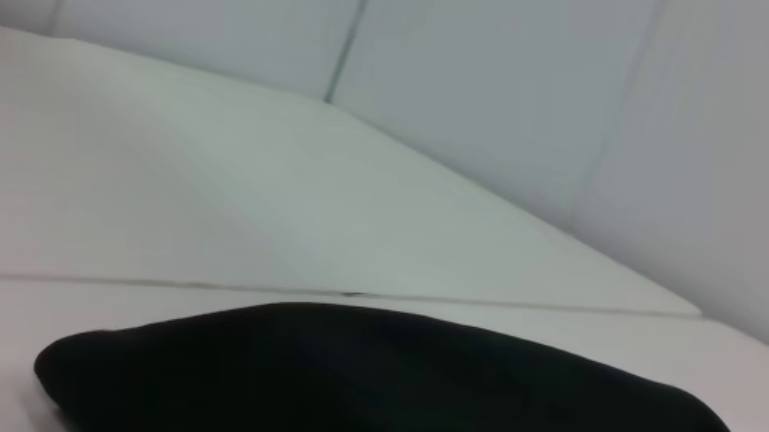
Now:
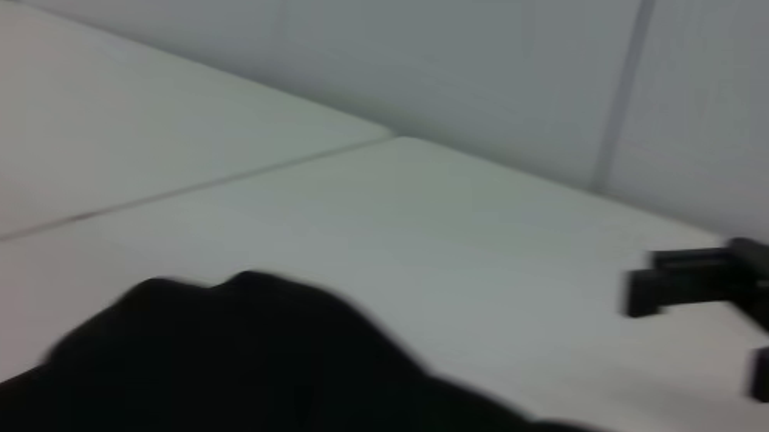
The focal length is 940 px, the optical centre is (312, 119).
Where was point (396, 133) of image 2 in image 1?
[708, 315]
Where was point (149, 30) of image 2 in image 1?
[450, 151]
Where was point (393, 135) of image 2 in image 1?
[704, 315]
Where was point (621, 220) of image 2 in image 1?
out of view
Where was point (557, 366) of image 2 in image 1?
out of view
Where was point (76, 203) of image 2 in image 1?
[348, 280]
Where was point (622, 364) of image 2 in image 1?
out of view
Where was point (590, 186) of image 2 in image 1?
out of view
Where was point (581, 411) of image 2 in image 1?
out of view
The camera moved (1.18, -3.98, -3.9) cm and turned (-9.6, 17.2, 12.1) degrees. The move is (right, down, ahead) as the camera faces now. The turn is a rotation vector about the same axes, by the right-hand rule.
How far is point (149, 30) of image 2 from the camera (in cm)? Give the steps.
Same point in image 1: (450, 151)
Lens distortion: small
Corrected for the turn = (450, 151) rotated by (9.6, -17.2, -12.1) degrees = (154, -7)
Shift in y = -7 - 30 = -37 px
Pixels from centre = -7 - 119 = -126 px
Depth = (focal length * move down - pixels from centre * move ahead) / shift = (940 * (-3.98) - (-126) * (-3.9)) / (-37) = (-3741.2 - 491.4) / (-37) = -4232.6 / (-37) = 114.4 cm
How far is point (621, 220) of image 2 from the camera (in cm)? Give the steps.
Same point in image 1: out of view, so can't triangulate
Estimated depth: about 81.8 cm
